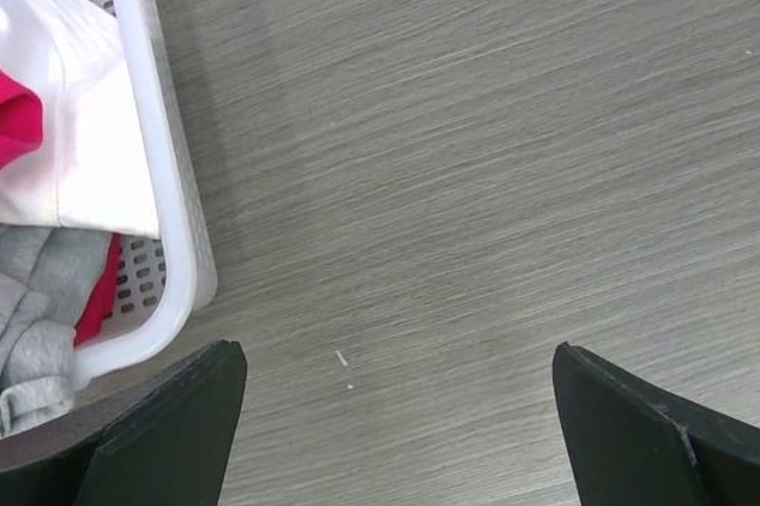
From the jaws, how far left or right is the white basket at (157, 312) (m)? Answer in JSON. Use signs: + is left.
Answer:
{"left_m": 0.106}
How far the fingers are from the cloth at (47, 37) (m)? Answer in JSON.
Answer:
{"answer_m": 0.317}
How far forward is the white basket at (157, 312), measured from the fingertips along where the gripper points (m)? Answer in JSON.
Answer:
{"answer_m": 0.065}
